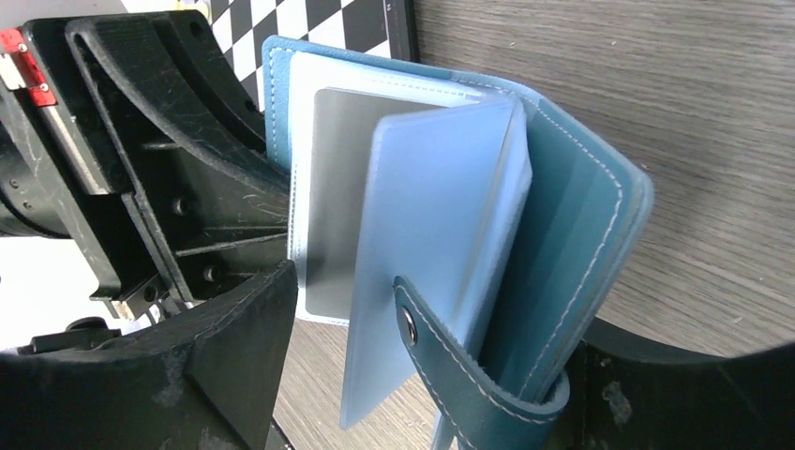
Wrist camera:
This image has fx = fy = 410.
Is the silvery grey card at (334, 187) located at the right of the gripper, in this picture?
no
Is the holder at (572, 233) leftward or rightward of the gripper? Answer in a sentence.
The lateral correction needed for the holder at (572, 233) is to the right.
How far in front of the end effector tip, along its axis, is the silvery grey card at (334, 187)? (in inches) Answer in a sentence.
The silvery grey card at (334, 187) lies ahead of the gripper tips, along the gripper axis, by 0.3 inches.
